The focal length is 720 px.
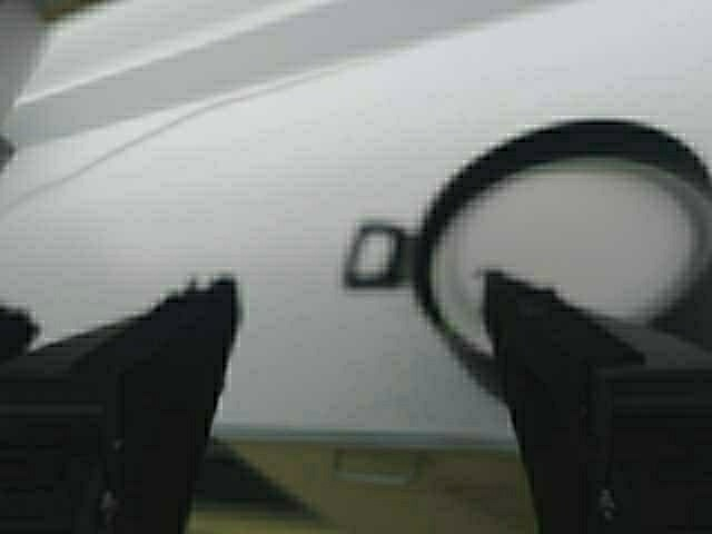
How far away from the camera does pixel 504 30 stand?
806 mm

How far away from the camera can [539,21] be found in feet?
2.589

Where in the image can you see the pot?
(445, 223)
